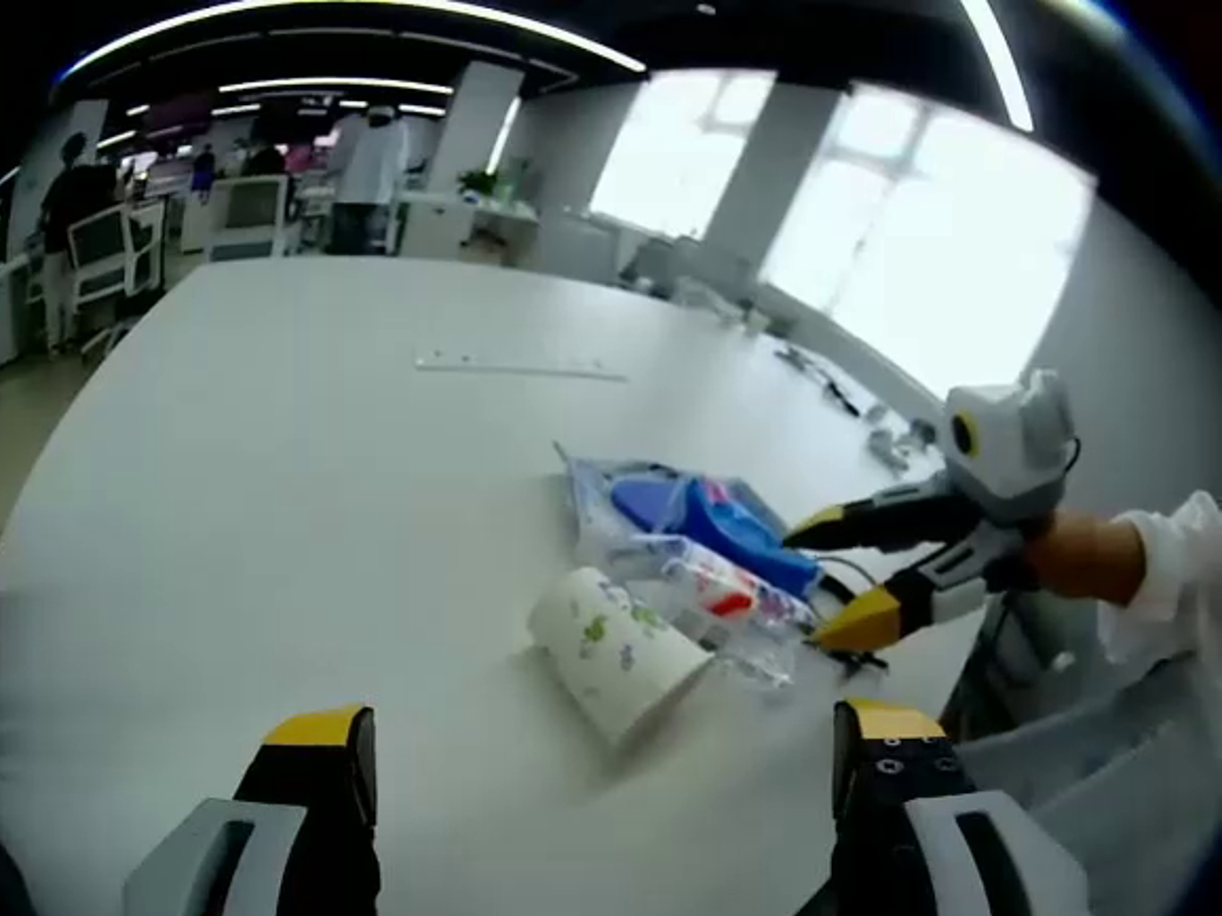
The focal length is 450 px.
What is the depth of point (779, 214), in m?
2.27
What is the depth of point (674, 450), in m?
0.49
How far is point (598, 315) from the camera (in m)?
0.84
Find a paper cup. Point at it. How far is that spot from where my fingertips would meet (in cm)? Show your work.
Where the fingertips would meet: pixel (581, 692), depth ≈ 12.4 cm
Paper cup: pixel (623, 663), depth ≈ 19.4 cm
Forward = object depth − fingertip depth = 19.4 − 12.4 = 7.0 cm
Right of the fingertips ≈ 1.8 cm
Down from the fingertips ≈ 1.4 cm
Distance = √(forward² + right² + down²) = √(7.0² + 1.8² + 1.4²) = 7.4 cm
